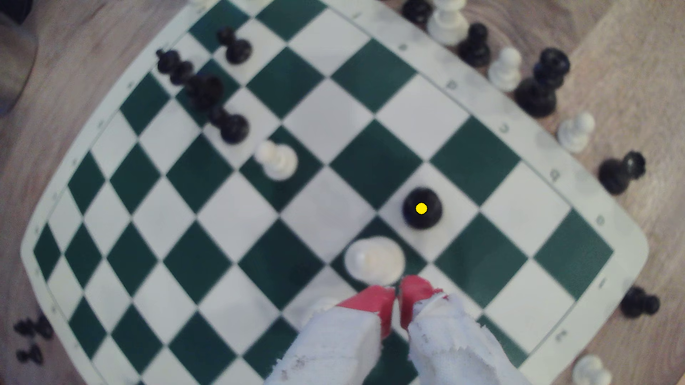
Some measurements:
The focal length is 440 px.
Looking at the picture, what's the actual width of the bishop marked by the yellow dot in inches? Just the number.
0.7
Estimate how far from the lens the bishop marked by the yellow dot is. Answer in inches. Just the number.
7.8
